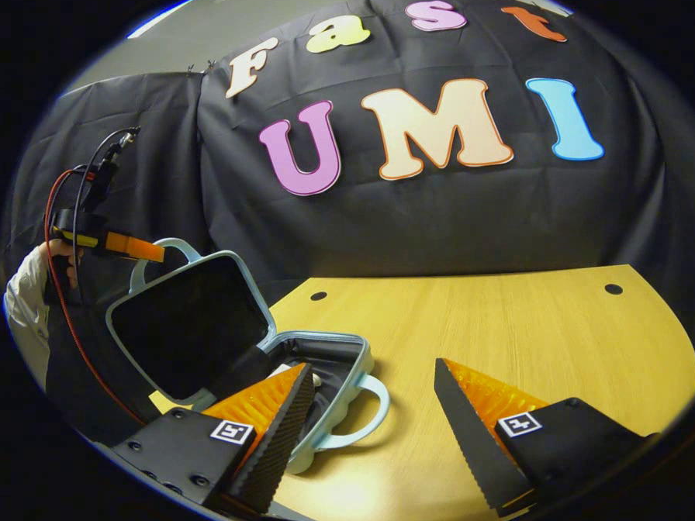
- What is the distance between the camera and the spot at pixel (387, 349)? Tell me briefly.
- 484 mm.
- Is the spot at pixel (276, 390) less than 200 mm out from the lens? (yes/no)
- yes
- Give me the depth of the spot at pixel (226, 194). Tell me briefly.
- Depth: 928 mm.
